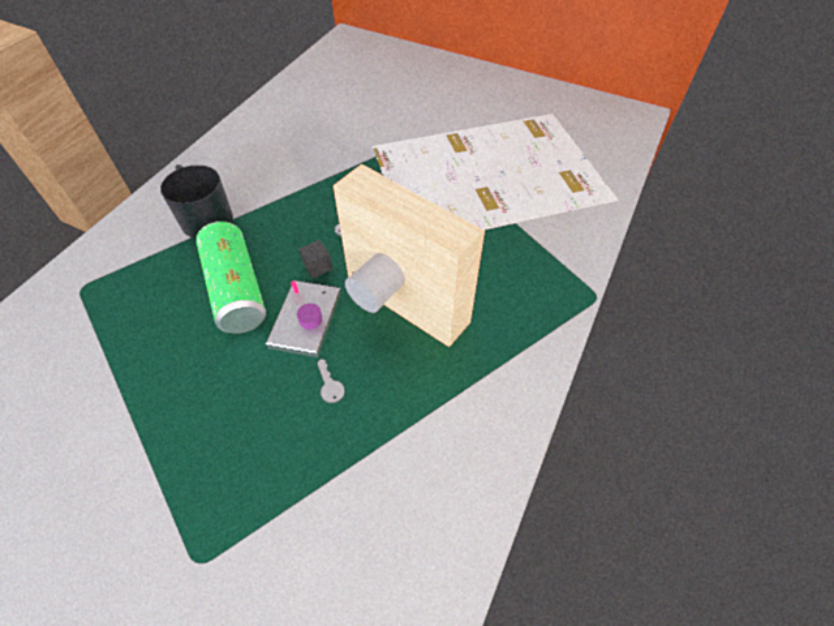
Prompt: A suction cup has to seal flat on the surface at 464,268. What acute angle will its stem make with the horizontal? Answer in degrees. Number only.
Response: 0

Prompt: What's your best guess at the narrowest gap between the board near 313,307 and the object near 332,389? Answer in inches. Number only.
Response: 0.2

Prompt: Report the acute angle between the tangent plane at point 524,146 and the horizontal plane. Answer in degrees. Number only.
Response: 0

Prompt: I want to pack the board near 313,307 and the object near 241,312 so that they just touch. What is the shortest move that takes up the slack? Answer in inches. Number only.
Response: 0.5

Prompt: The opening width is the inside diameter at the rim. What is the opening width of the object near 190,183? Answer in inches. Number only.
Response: 2.7

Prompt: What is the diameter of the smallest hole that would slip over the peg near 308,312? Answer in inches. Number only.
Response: 1.1

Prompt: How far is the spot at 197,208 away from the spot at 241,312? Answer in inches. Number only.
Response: 6.5

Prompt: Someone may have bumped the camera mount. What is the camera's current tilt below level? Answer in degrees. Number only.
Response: 55

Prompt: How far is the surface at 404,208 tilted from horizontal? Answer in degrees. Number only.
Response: 0

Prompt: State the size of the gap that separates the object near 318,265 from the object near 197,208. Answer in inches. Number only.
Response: 4.8

